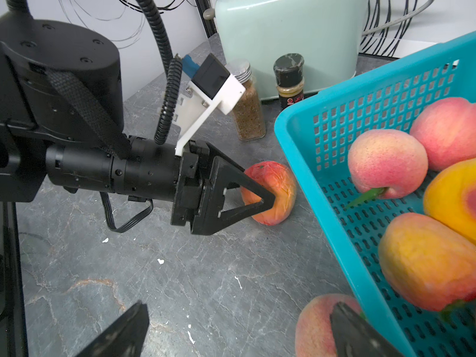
* **the paler pink peach near <315, 324> distance from fingertips:** 94 mm
